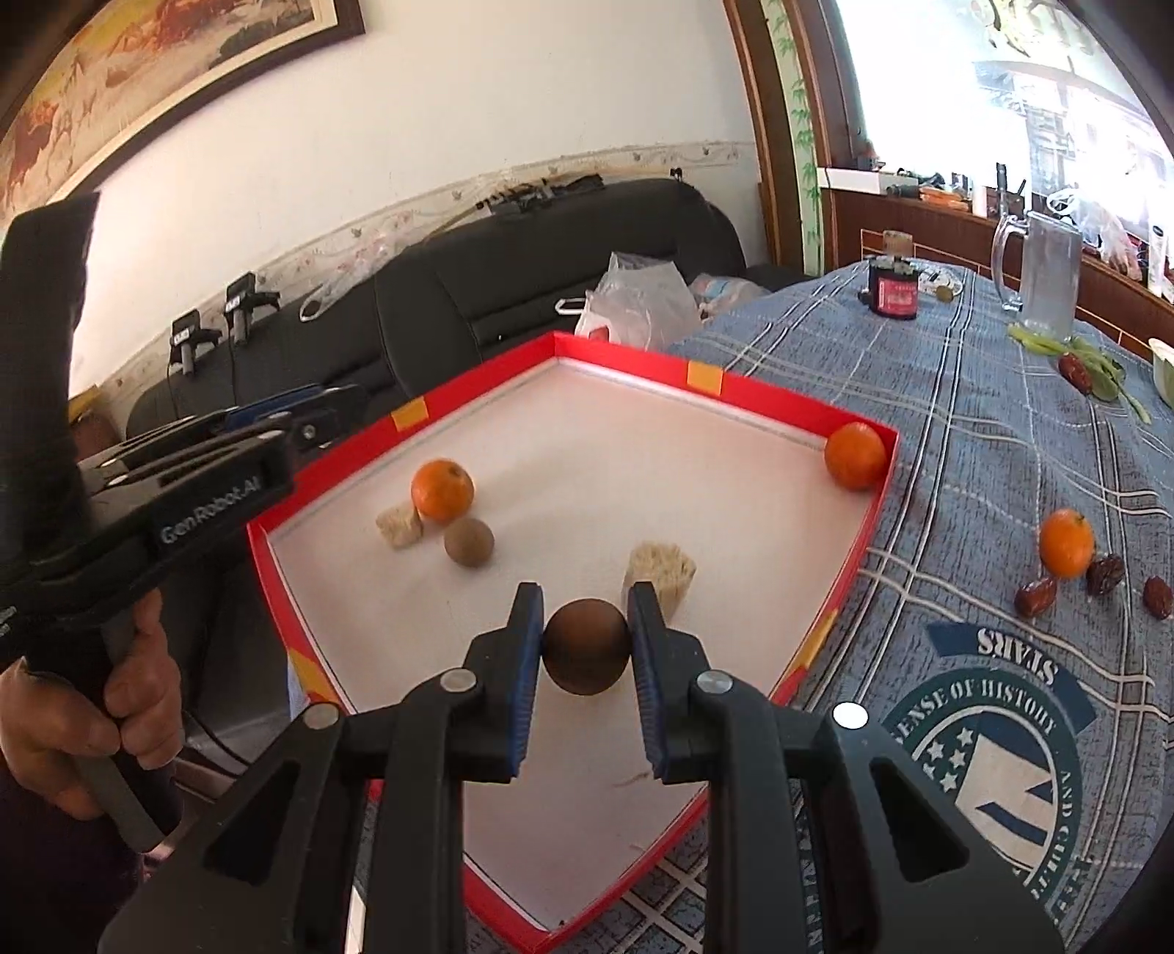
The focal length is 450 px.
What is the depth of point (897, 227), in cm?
79.2
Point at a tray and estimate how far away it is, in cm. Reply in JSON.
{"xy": [593, 448], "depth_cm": 25.8}
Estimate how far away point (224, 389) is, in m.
0.794
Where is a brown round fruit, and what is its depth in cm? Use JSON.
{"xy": [467, 538], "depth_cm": 18.8}
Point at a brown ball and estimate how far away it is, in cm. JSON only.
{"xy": [585, 641], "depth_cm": 10.6}
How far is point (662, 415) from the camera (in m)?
0.275
